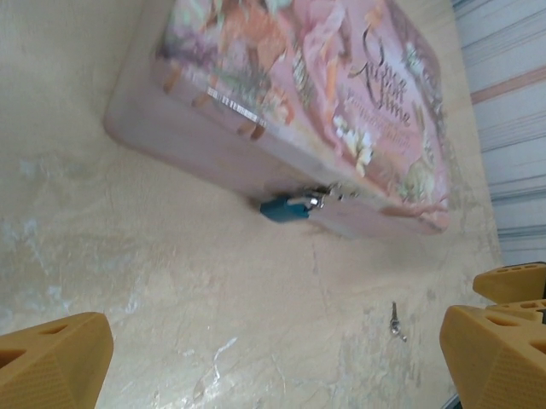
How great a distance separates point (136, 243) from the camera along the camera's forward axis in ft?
0.606

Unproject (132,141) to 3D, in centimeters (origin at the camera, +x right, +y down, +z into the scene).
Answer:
(-7.6, -3.4, 18.5)

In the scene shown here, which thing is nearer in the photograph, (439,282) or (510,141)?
(439,282)

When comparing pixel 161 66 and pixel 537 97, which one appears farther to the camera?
pixel 537 97

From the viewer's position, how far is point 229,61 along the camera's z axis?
0.139 metres

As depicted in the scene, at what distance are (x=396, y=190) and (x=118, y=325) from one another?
182 millimetres

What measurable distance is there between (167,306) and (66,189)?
0.083 m

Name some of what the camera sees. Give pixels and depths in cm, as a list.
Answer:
- key (395, 322): 34.2 cm
- padlock (286, 207): 21.5 cm

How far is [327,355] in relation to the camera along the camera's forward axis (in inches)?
10.58

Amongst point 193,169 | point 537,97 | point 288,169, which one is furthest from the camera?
point 537,97

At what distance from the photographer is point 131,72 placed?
15.2 centimetres

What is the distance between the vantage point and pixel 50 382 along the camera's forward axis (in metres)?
0.071

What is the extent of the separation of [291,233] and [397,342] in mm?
179

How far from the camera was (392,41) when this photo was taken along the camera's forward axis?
253mm

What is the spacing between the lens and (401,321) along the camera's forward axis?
0.350m

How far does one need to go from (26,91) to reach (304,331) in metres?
0.233

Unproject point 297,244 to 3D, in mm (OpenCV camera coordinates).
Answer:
(22, 33, 267)

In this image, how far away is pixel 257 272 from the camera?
0.236 meters
